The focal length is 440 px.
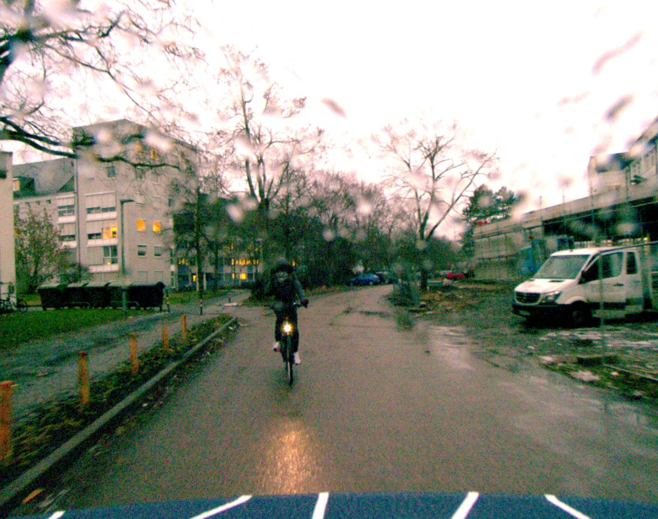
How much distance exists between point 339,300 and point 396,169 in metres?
8.90

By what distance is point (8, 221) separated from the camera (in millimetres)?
24051

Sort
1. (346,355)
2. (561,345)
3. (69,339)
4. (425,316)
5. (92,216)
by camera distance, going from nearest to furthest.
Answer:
1. (346,355)
2. (561,345)
3. (69,339)
4. (425,316)
5. (92,216)

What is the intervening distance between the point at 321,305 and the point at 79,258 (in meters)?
41.6

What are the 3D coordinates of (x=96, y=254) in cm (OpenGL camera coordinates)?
(-2731, 46, -5171)

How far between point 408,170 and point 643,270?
921 inches

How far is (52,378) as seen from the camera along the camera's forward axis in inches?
271

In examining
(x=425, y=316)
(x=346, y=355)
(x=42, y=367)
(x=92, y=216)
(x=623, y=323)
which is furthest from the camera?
(x=92, y=216)

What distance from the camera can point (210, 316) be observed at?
58.6 ft

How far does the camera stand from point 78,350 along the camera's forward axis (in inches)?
367

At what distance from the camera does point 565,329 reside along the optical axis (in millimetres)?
12791

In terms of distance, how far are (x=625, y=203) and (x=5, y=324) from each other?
100ft

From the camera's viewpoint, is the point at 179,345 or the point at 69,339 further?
the point at 69,339

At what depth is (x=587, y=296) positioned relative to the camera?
40.5 ft

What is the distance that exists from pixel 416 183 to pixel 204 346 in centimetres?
1869

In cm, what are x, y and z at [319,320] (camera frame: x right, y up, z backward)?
(-35, -229, -1638)

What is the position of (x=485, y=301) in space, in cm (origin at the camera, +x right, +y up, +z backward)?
(757, -205, -2150)

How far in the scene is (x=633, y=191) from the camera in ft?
80.4

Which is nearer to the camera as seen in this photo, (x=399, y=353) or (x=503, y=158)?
(x=399, y=353)

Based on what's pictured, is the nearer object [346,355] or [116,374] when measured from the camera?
[116,374]

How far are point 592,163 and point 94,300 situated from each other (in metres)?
85.3

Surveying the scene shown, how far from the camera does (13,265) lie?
24.2 metres

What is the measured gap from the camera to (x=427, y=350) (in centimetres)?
973
